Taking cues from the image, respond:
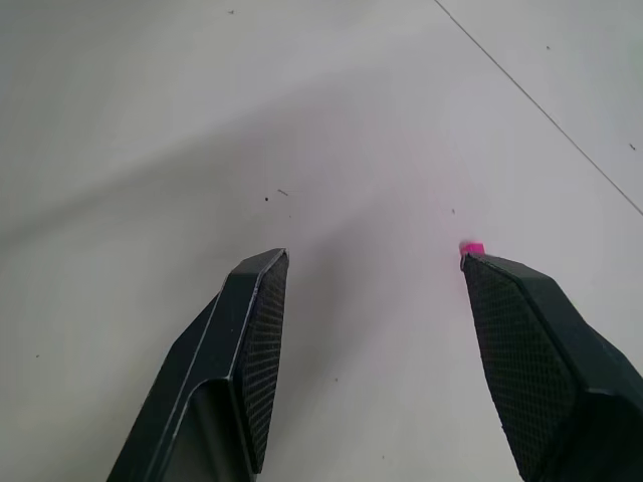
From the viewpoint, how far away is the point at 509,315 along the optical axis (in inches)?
2.94

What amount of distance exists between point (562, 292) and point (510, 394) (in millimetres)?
21

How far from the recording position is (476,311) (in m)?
0.094

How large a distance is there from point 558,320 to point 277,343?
5.4 centimetres

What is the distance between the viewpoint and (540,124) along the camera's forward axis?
0.292 metres

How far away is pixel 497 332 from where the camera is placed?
0.081 meters

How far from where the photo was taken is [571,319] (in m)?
0.065

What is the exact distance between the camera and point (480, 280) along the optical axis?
0.091m

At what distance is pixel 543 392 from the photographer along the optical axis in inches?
2.51

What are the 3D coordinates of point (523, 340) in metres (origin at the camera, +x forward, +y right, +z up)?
(0.070, 0.037, -0.018)

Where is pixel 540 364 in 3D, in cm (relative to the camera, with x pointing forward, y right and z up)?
(6.5, 3.7, -2.0)

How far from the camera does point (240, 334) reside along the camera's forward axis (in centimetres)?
6.5

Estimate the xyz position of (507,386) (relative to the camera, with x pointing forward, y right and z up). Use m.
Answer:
(0.076, 0.037, -0.028)

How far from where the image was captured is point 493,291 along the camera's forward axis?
0.270 feet

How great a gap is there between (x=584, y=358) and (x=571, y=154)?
11.41 inches
